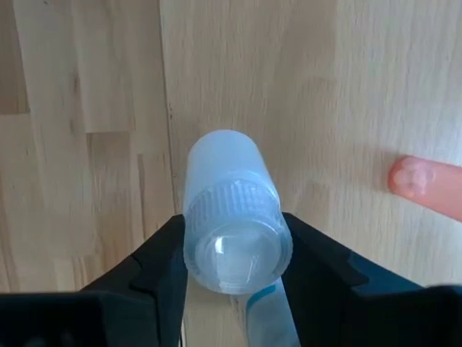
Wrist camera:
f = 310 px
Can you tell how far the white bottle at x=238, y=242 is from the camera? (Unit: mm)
It's about 84 millimeters away.
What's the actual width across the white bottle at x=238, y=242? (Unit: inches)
That'd be about 1.1 inches.
